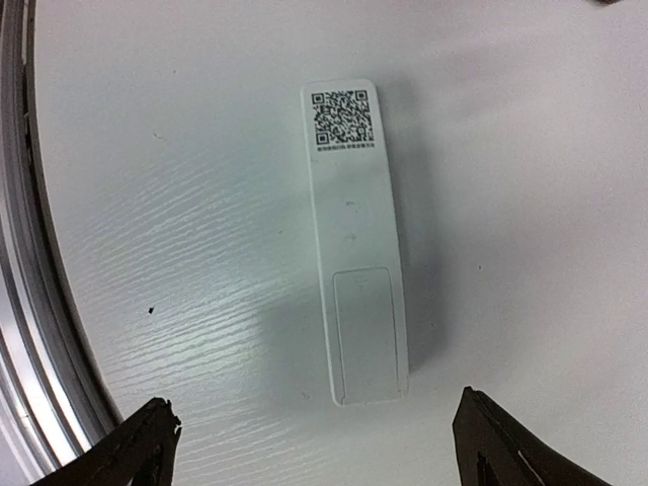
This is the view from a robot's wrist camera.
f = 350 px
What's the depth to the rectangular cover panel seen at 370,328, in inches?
5.6 in.

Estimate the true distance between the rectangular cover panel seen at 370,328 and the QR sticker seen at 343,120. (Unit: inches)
3.6 in.

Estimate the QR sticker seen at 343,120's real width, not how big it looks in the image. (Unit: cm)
2.4 cm.

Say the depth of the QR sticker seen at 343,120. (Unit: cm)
14.7 cm.

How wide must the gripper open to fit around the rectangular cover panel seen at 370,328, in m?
0.024 m.

